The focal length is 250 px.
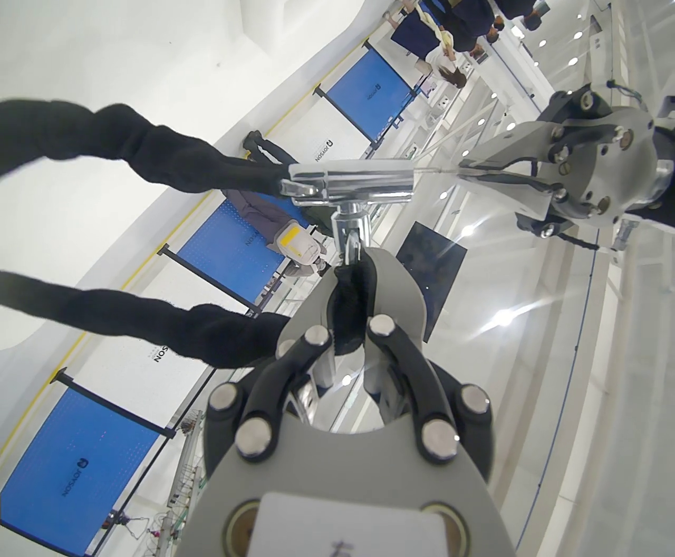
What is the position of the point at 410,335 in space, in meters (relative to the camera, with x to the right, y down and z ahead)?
(0.019, 0.024, 0.082)

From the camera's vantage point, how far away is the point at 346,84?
3552mm

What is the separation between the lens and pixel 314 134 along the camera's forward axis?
3387 millimetres

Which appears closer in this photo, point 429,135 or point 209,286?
point 209,286

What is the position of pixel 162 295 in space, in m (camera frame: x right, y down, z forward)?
(-2.017, 0.354, 2.556)

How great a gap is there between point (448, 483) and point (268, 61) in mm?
600

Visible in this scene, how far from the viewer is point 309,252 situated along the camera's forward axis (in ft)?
7.966

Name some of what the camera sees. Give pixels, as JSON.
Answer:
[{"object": "black-sleeved cable", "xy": [158, 153]}]

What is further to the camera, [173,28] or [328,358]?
[173,28]

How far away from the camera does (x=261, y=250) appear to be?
287.7 centimetres

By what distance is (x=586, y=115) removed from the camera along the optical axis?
0.417 ft

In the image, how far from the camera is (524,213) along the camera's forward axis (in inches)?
5.48

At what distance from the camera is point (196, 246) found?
268.3 centimetres

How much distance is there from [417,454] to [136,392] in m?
3.393

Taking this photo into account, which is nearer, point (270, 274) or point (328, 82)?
point (270, 274)

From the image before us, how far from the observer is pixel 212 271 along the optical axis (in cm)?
272.3

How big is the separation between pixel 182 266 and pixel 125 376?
1.223 meters
